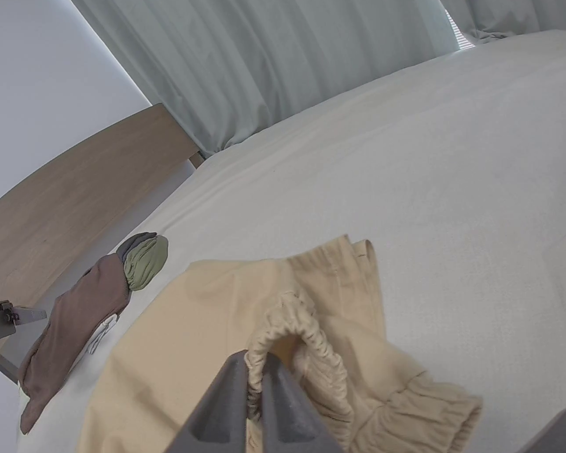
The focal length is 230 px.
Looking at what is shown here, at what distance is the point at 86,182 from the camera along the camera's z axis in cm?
74.9

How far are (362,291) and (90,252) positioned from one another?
101.6 cm

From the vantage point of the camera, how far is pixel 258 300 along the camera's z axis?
0.134 m

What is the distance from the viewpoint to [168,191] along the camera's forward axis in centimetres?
110.8

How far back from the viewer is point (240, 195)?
0.464 metres

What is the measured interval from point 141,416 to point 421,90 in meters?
0.661

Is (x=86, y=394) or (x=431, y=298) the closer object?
(x=431, y=298)

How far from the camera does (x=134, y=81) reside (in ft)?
3.455

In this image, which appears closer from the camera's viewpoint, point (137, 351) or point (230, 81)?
point (137, 351)

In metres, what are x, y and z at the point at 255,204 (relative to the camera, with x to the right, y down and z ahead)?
(-0.045, -0.038, 0.379)

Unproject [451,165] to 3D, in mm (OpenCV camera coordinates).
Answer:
(172, -61, 203)

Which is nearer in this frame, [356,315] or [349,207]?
[356,315]

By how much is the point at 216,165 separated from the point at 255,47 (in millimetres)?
603

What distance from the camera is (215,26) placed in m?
0.834

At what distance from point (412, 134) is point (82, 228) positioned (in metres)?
1.074

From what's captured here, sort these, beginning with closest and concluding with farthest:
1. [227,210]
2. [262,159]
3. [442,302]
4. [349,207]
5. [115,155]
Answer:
[442,302], [349,207], [227,210], [262,159], [115,155]

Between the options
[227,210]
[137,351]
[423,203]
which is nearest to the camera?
[137,351]

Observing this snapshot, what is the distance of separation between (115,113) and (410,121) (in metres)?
1.347

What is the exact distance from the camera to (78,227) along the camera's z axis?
27.14 inches

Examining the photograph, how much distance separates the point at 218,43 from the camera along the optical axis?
0.895m

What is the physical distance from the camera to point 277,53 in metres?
0.892

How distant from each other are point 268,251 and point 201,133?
48.88 inches

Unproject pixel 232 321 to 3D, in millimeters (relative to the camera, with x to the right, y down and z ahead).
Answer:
(-32, 60, 136)
